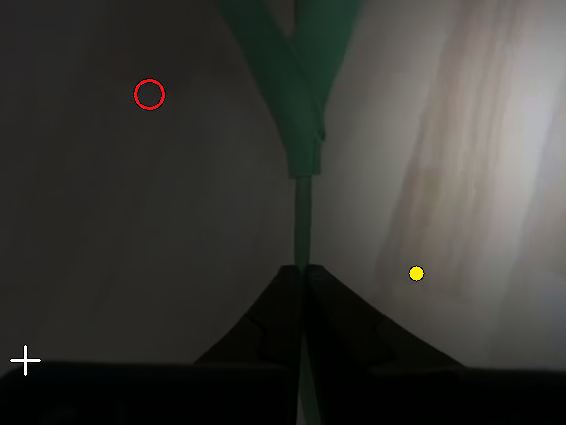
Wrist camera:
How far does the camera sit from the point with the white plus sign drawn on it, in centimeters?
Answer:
Approximately 13.9 cm.
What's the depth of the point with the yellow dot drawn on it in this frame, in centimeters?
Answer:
About 14.9 cm.
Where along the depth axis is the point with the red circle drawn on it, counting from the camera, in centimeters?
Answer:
15.6 cm from the camera.
